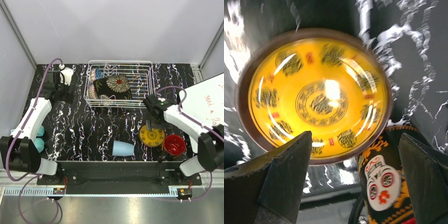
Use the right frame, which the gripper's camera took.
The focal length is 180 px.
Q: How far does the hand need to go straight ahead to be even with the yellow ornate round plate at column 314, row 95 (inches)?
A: About 2.1in
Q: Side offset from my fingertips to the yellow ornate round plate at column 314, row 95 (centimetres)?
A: 4.0cm to the left
